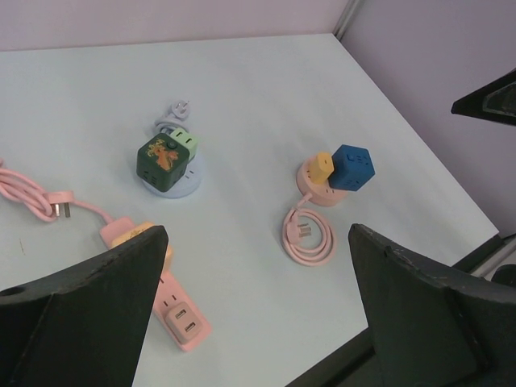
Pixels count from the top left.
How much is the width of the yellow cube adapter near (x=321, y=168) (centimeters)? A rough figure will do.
Somewhere near 6 centimeters.
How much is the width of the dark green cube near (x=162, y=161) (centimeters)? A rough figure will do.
Somewhere near 7 centimeters.
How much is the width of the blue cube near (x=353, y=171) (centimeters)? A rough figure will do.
Somewhere near 7 centimeters.
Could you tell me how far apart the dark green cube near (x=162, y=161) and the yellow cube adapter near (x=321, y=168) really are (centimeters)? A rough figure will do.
Around 27 centimeters, point to point.
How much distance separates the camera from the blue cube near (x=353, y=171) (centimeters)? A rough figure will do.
Looks like 54 centimeters.
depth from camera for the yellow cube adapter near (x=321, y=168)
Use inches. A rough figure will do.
The depth is 22 inches.
